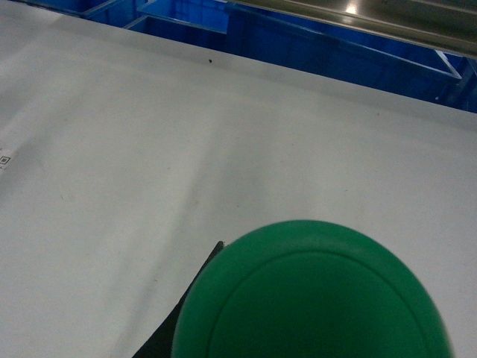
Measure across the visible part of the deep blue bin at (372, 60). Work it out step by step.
Physical size: about 46.0 cm
Edge pixels: (228, 27), (457, 81)
Size in pixels = sqrt((457 - 228)^2 + (81 - 27)^2) = 235 px
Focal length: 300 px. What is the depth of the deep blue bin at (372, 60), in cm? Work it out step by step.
Depth = focal length * physical size / size in pixels = 300 * 46.0 / 235 = 58.7 cm
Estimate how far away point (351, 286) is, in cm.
6.8
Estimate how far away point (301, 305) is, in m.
0.07
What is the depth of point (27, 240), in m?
0.22
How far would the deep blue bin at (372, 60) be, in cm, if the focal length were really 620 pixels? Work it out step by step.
Depth = focal length * physical size / size in pixels = 620 * 46.0 / 235 = 121.4 cm
